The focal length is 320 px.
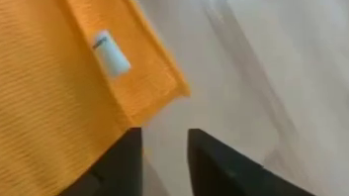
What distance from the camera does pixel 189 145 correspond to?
110 mm

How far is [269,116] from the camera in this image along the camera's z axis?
0.201m

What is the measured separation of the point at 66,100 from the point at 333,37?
0.703 feet

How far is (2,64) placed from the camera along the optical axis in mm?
118

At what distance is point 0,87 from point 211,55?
4.39 inches

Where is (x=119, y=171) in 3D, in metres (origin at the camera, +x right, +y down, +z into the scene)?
(-0.013, 0.016, 0.072)

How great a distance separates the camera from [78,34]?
137 mm

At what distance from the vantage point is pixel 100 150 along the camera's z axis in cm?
13.5

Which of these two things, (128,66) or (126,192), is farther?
(128,66)

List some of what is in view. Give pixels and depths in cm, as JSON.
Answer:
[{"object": "white tag", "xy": [112, 55], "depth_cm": 13.3}]

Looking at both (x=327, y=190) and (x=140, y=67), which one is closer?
(x=140, y=67)

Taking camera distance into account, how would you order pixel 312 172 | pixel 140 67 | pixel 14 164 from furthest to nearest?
1. pixel 312 172
2. pixel 140 67
3. pixel 14 164

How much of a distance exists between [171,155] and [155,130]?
0.015m

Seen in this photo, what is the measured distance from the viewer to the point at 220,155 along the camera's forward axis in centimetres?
8.6

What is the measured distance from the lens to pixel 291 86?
218mm

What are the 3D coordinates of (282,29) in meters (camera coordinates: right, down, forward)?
(0.072, -0.047, 0.223)

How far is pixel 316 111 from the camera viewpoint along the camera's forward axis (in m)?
0.229

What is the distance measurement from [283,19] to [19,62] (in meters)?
0.175
